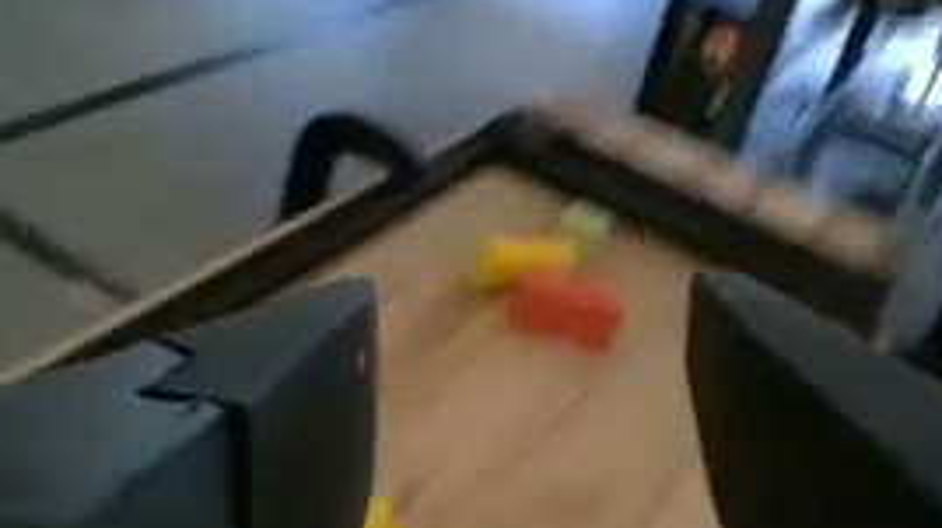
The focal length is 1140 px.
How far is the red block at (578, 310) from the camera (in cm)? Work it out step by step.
True span ≈ 6.2 cm
Endpoints: (518, 292), (619, 322)
Apparent span = √((619 − 518)² + (322 − 292)²) = 105 px
Depth = focal length × true span ÷ apparent span = 1140 × 6.2 ÷ 105 = 67.3 cm
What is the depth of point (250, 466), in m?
0.069
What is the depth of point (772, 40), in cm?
218.9
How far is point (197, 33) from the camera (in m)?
3.179
